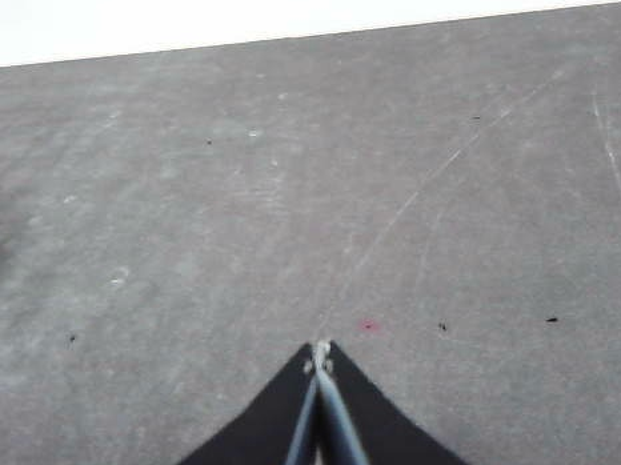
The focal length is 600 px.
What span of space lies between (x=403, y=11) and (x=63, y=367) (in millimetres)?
592

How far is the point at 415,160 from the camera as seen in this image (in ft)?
1.458

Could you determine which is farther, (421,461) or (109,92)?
(109,92)

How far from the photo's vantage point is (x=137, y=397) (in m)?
0.284

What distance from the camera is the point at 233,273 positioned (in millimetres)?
356

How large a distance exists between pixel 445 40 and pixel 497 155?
28.0 centimetres

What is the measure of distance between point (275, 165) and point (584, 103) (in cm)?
25.6

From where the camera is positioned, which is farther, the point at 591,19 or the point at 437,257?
the point at 591,19

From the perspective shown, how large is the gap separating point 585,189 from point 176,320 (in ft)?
0.872

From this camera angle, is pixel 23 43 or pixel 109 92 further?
pixel 23 43

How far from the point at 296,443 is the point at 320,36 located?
704 millimetres

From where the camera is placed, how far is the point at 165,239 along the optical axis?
0.396 meters

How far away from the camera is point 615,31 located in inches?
24.50

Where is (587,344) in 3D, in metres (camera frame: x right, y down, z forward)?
(0.128, 0.052, 0.277)

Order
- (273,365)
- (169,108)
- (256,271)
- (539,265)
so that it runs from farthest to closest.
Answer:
(169,108), (256,271), (539,265), (273,365)

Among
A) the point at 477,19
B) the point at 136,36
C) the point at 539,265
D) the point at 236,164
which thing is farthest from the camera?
the point at 136,36

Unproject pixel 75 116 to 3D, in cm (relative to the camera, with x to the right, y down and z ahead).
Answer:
(-23.3, -11.5, 60.3)

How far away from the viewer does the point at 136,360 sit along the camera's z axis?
12.01 inches

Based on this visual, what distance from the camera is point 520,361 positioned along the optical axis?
274mm

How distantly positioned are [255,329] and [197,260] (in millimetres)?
79

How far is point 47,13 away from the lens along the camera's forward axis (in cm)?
75.6

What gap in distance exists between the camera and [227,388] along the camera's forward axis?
0.282m

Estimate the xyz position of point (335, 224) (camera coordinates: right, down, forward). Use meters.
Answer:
(0.016, -0.005, 0.387)
